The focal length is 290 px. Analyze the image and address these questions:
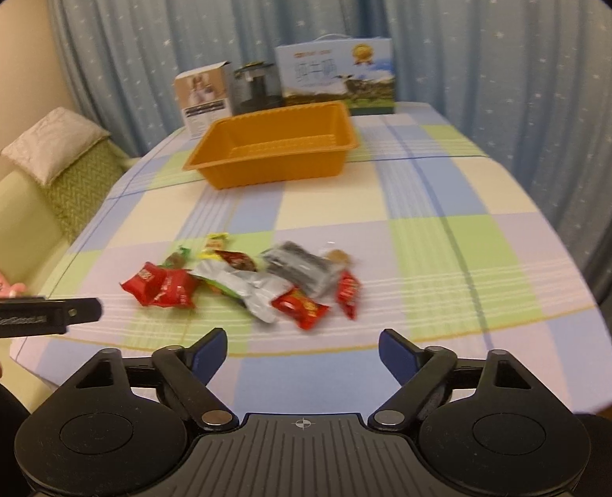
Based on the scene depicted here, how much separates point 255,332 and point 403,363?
18.9 cm

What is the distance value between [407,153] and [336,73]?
0.295 meters

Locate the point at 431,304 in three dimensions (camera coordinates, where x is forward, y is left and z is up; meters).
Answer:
(0.260, -0.120, -0.053)

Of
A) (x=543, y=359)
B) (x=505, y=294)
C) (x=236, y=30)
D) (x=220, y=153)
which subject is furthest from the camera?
(x=236, y=30)

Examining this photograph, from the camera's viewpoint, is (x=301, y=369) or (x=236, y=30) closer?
(x=301, y=369)

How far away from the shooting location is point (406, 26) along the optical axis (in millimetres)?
635

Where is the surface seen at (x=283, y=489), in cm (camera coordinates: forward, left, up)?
(3.6, 0.4, -3.9)

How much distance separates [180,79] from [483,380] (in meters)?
0.811

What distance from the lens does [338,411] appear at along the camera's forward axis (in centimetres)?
20.0

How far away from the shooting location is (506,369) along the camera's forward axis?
7.0 centimetres

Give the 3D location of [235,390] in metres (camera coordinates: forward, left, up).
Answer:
(0.223, 0.060, -0.119)

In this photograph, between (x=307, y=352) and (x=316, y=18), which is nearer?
(x=307, y=352)

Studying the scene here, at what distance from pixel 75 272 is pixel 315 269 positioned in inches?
15.59

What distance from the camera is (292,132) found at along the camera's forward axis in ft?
1.865

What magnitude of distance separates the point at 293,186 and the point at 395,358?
37.6 centimetres

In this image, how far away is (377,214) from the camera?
374 mm

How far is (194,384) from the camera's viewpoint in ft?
0.221

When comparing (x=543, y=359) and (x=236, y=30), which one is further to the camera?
(x=236, y=30)

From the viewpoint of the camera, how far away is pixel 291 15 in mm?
762

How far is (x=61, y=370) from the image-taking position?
242 mm

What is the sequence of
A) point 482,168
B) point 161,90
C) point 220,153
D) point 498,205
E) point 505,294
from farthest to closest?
point 161,90 > point 220,153 > point 482,168 > point 498,205 > point 505,294

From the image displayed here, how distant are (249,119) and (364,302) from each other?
45.5 cm

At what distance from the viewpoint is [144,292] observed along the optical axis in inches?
11.45
